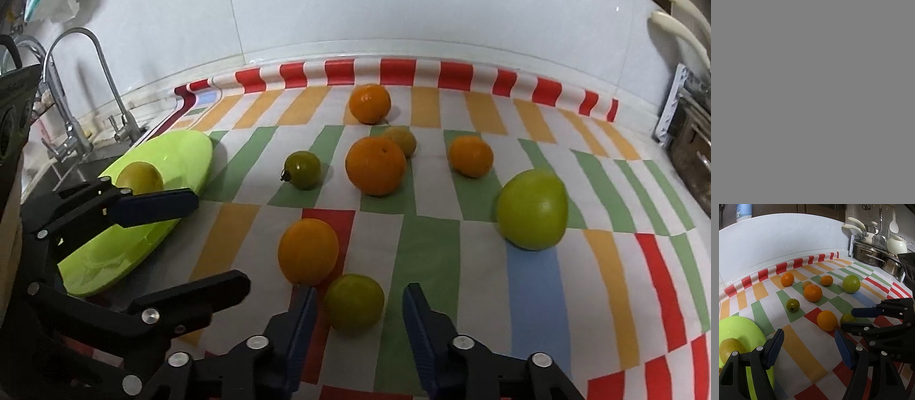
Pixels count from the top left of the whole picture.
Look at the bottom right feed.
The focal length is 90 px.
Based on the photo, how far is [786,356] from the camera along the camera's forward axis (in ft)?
0.386

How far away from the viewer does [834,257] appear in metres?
0.484

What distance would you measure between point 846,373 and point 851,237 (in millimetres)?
671

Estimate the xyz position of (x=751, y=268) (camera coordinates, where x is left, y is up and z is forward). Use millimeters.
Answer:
(228, 122, 253)

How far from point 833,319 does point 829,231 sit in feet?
1.538

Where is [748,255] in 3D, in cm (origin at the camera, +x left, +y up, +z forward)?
(22.5, 16.2, 22.1)

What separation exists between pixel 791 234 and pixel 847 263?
0.982 ft

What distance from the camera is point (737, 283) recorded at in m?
0.218

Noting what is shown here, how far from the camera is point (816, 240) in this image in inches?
14.78

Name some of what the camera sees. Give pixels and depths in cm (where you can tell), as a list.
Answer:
- pots (867, 254): 44.3 cm
- plate (739, 324): 13.2 cm
- yellowish fruit (729, 347)

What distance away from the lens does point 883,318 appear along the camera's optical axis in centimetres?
18.0

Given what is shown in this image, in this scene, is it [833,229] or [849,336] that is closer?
[849,336]

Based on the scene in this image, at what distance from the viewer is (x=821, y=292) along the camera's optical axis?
0.676ft

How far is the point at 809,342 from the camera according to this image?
14.0 centimetres

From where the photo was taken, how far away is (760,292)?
23.7 centimetres

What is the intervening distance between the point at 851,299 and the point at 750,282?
1.064ft

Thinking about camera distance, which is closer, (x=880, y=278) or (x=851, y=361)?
(x=851, y=361)

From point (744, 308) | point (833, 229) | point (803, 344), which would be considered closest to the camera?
point (803, 344)
